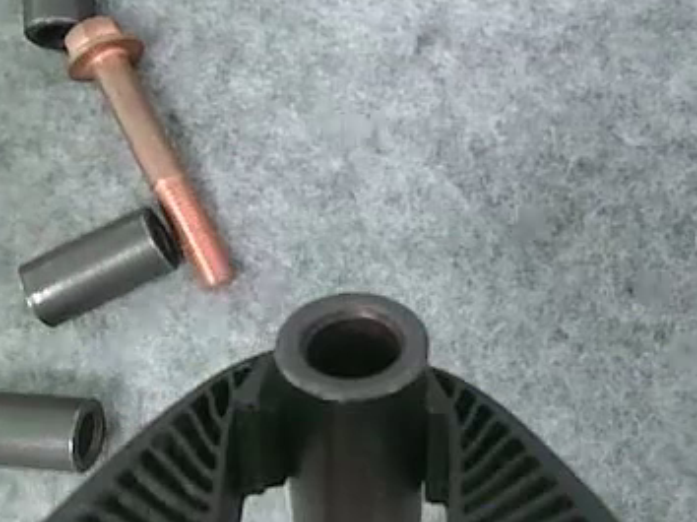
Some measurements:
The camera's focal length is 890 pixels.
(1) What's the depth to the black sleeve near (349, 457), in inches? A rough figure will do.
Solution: 5 in
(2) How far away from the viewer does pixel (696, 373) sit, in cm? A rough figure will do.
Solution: 21 cm
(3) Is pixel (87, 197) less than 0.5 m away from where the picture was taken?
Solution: yes
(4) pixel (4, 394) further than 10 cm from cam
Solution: yes
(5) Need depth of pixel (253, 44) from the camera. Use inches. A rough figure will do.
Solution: 9 in
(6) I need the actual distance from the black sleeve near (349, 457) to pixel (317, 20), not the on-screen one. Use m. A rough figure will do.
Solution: 0.15 m
